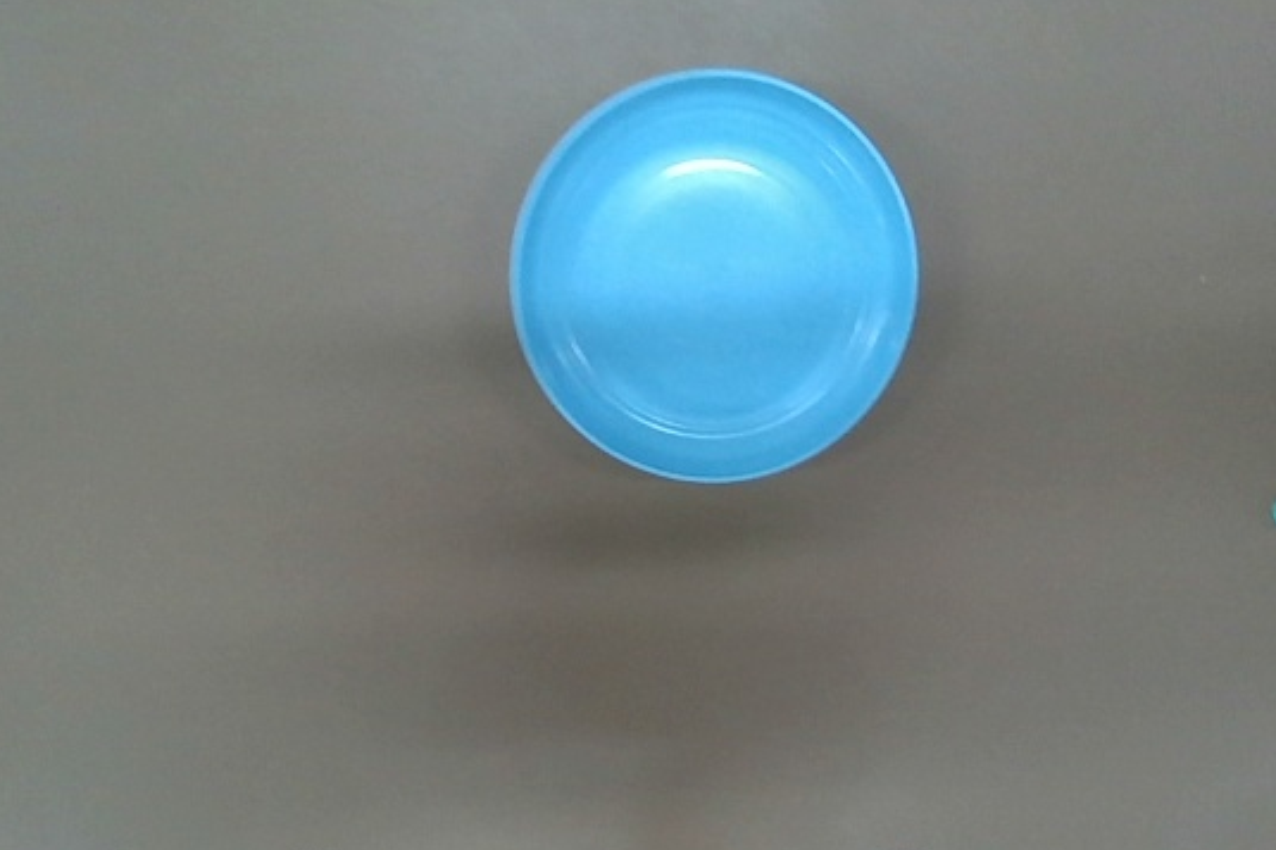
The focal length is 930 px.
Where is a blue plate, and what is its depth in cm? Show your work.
Location: (717, 279)
Edge pixels: (570, 131), (858, 419)
Size in pixels = √((858 − 570)² + (419 − 131)²) = 407 px
True size ≈ 19.7 cm
Distance from the camera = focal length × true size ÷ size in pixels = 930 × 19.7 ÷ 407 = 45.0 cm
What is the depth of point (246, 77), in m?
0.430
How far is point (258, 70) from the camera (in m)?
0.429
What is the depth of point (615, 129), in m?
0.430
